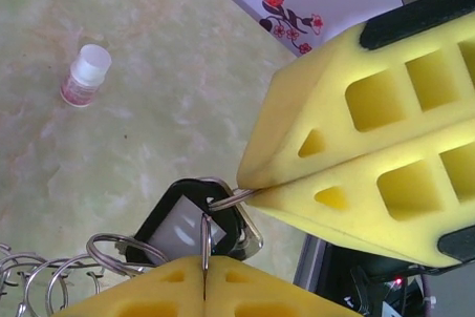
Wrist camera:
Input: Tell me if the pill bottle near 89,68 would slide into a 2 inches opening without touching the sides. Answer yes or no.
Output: Yes
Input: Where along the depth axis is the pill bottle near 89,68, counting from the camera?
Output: 32.2 centimetres
